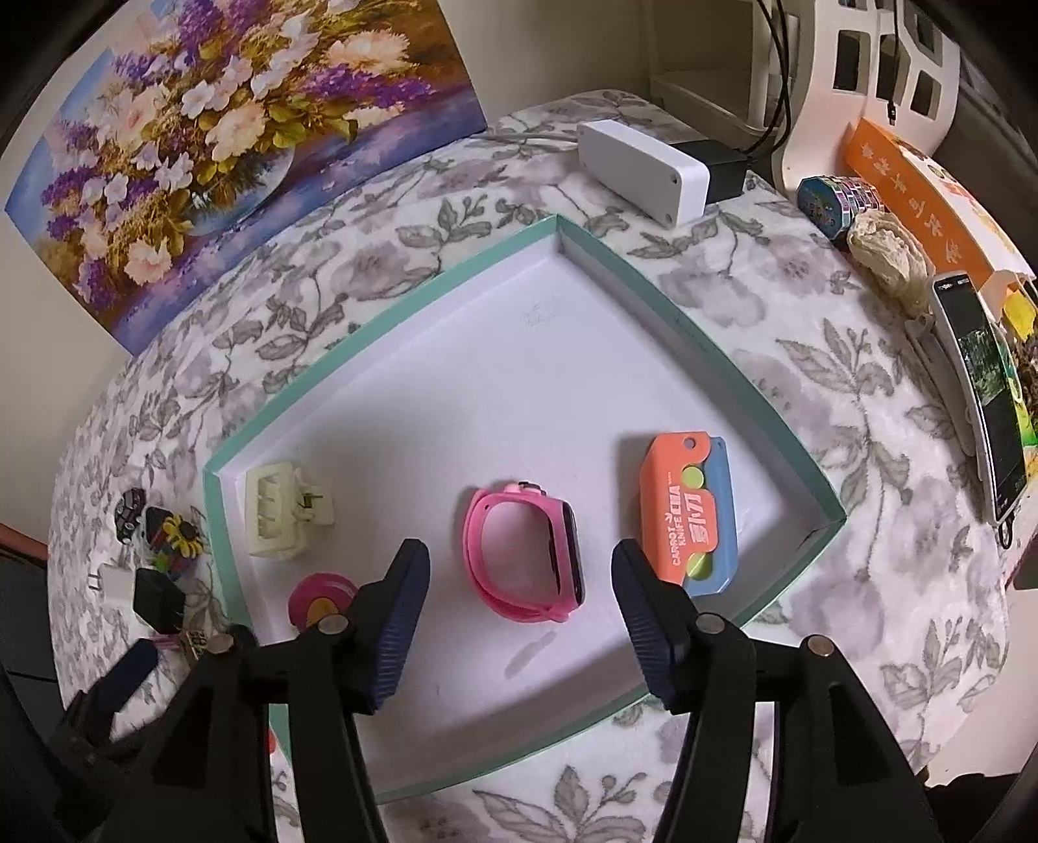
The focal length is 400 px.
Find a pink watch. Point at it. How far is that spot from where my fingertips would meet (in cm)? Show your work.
Where the fingertips would meet: at (520, 555), depth ≈ 12.9 cm
Pink watch: at (564, 557), depth ≈ 15.5 cm
Ahead = object depth - fingertip depth = 15.5 - 12.9 = 2.6 cm
Right of the fingertips ≈ 1.8 cm
Down from the fingertips ≈ 0.8 cm
Straight-line distance = √(ahead² + right² + down²) = √(2.6² + 1.8² + 0.8²) = 3.3 cm
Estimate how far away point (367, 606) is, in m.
0.082
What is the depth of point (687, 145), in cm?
21.4
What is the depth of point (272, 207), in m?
0.324
